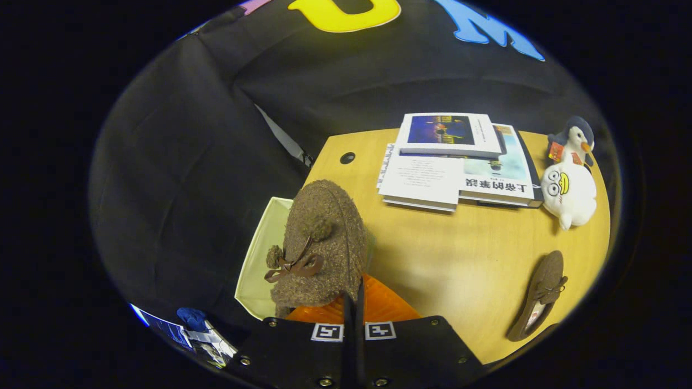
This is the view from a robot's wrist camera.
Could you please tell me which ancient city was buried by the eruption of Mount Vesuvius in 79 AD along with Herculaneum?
The city was Pompeii.

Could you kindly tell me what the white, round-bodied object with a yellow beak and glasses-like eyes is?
It looks like a plush toy of a white bird.

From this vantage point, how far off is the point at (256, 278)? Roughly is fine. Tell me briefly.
Measured from the camera, the point at (256, 278) is 32 cm away.

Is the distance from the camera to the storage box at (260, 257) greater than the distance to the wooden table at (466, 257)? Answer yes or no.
Yes.

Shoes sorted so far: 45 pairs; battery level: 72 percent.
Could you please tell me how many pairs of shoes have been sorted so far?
So far, 45 pairs of shoes have been sorted.

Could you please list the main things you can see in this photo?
I can see a pair of brown shoes, some books, two plush toys, a pale box, a wooden table, dark fabric and some large colourful letters.

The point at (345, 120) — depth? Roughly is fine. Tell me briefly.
The camera is separated from the point at (345, 120) by 70 cm.

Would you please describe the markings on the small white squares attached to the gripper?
They have black, blocky, square-patterned markings on a white background.

